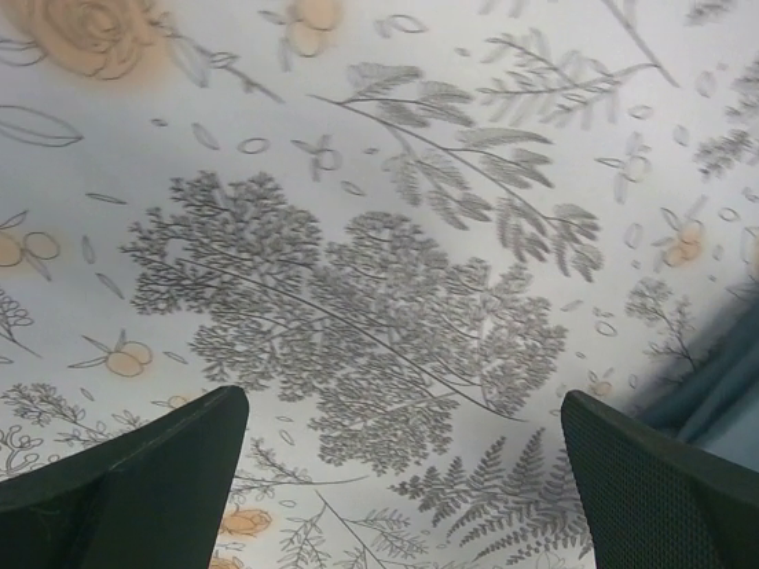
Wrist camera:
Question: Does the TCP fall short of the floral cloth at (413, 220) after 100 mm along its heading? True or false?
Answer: False

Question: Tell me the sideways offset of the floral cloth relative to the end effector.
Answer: 4 mm to the right

